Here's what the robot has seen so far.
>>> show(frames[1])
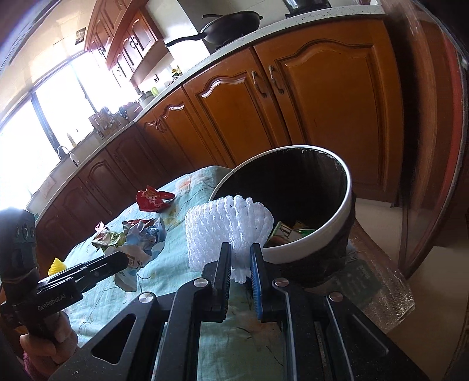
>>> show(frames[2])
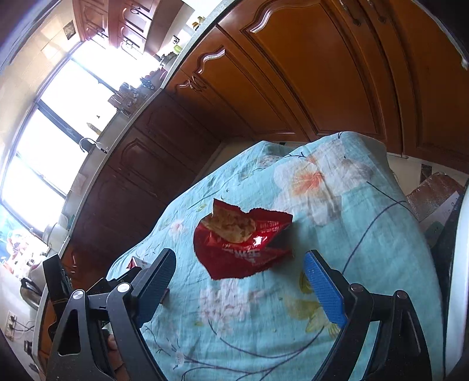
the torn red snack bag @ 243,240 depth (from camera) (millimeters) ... 125
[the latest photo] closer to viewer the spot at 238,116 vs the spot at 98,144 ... spot at 238,116
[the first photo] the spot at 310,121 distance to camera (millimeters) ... 527
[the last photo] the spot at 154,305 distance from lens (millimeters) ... 76
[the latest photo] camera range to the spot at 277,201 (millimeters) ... 168
